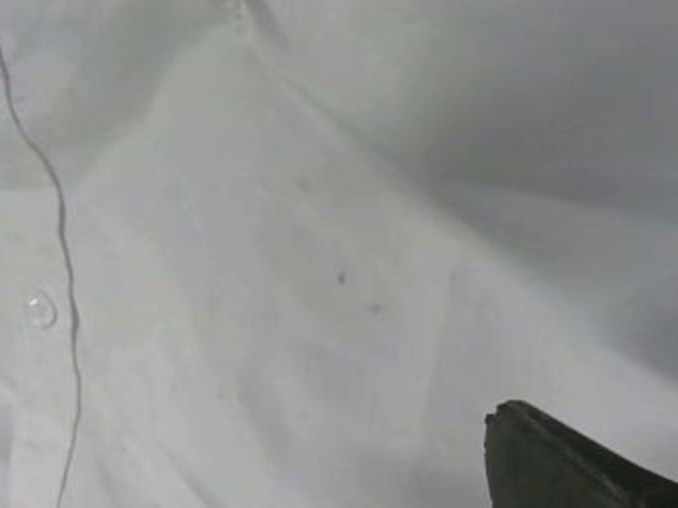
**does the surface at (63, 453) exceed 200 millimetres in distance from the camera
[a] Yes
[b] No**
[a]

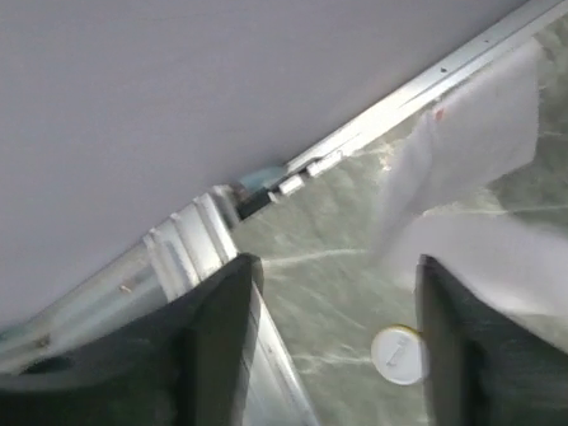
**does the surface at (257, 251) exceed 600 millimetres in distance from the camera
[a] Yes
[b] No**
[b]

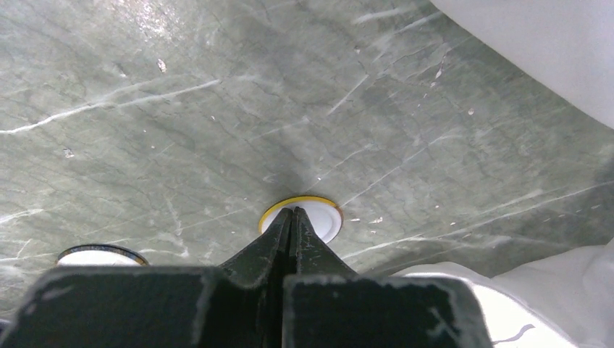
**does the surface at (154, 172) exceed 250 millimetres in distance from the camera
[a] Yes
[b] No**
[b]

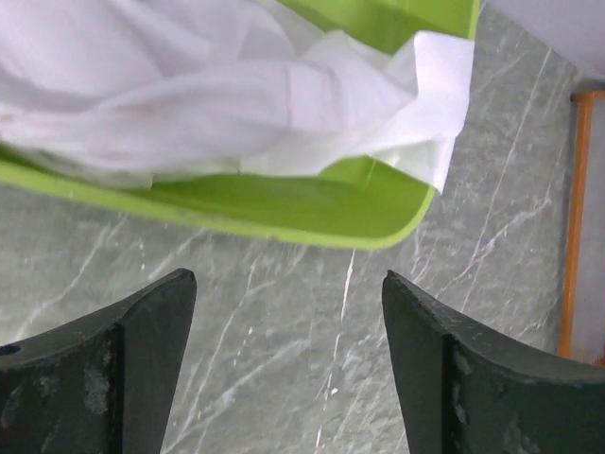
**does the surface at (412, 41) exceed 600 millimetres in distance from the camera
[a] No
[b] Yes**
[a]

